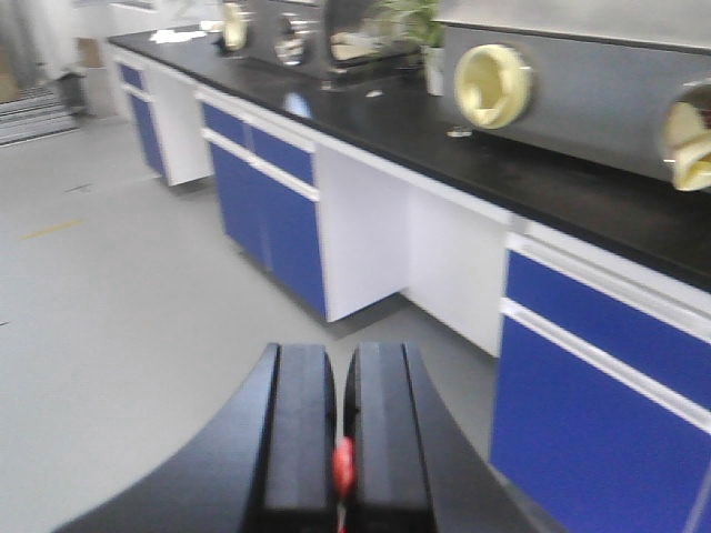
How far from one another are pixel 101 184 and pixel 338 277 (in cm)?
190.4

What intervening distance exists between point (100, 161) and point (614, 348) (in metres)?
3.120

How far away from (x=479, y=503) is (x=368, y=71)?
161.5 cm

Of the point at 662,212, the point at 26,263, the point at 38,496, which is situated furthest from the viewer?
the point at 26,263

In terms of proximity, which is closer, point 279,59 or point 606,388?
point 606,388

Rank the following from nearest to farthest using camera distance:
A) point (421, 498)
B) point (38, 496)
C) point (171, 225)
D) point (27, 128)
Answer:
point (421, 498)
point (38, 496)
point (171, 225)
point (27, 128)

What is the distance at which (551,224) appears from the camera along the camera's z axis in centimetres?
84.8

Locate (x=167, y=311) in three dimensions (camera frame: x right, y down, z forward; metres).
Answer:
(-0.616, 0.247, 1.928)

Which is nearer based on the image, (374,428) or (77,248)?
(374,428)

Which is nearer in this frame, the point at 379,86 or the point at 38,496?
the point at 38,496

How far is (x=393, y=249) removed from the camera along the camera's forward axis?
1.736 metres

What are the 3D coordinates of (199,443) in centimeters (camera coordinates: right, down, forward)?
(-2.2, 3.1, 8.4)

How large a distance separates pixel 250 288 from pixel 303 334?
14.02 inches

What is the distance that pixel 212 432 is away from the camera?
0.087 meters

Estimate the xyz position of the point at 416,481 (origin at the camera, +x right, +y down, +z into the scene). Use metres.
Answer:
(0.010, 0.034, 0.078)

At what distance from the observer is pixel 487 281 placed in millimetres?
1540

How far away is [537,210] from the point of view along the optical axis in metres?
0.861

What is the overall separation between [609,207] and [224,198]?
151.8 cm

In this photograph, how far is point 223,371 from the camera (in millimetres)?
1652

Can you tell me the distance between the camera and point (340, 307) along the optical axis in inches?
66.36

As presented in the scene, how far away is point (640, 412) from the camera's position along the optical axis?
2.788 feet

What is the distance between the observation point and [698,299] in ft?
2.310

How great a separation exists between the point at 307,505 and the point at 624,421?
3.134ft
